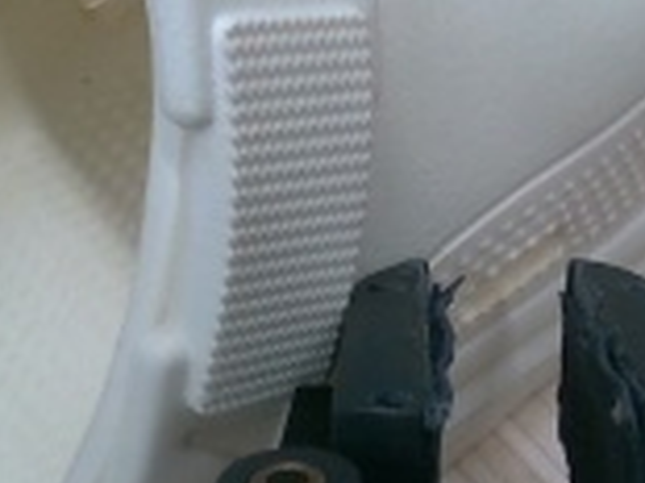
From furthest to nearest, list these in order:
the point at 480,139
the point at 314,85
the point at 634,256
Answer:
the point at 634,256, the point at 480,139, the point at 314,85

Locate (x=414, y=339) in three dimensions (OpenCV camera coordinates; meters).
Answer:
(0.009, 0.009, 0.082)

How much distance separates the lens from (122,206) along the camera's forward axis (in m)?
0.183

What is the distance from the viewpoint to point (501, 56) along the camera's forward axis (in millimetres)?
97

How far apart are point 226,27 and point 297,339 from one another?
30mm

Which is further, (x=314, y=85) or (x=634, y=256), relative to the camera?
(x=634, y=256)

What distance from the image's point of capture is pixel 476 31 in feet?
0.312

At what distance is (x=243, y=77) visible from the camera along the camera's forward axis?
0.074m

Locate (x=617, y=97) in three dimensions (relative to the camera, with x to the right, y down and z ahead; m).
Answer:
(0.035, -0.017, 0.105)

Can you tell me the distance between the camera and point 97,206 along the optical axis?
0.599ft

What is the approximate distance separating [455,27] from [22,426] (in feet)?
0.380

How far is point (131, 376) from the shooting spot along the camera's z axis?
85mm

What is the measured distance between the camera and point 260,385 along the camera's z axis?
88 millimetres

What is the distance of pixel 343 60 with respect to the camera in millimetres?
77

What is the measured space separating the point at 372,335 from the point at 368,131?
0.061 ft

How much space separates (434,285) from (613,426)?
0.027m

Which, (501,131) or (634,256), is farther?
(634,256)

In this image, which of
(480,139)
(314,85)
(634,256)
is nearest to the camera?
(314,85)

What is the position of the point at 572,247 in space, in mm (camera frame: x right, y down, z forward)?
(33, 1, 118)

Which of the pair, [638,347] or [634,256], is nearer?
[638,347]

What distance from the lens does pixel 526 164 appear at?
101 millimetres
